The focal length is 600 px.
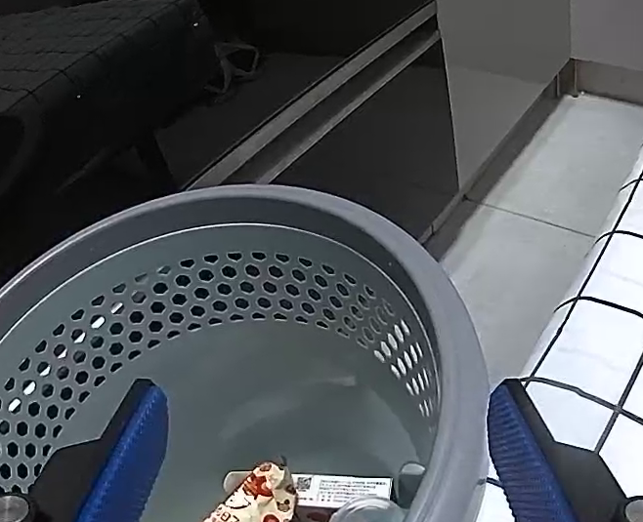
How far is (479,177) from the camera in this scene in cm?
93.5

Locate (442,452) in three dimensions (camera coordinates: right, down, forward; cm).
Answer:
(3.8, 6.0, 17.8)

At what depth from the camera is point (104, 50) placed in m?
0.367

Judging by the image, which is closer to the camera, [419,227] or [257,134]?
[257,134]

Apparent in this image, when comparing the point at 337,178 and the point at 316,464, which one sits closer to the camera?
the point at 316,464

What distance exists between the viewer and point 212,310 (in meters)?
0.362

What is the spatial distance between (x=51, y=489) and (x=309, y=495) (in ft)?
1.129

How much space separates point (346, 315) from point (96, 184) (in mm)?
206

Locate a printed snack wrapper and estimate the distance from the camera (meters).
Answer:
(246, 519), 0.371 meters

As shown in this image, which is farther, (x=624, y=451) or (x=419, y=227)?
(x=419, y=227)

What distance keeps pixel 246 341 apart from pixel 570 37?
40.17 inches

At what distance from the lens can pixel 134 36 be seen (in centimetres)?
38.2

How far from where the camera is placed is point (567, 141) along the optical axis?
104.2 cm

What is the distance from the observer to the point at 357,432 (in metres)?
0.389

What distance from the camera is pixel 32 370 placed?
0.313 meters

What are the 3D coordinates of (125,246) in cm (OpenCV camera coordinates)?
(-11.1, -0.8, 32.8)

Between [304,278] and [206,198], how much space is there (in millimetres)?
68

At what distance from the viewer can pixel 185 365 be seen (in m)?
0.379
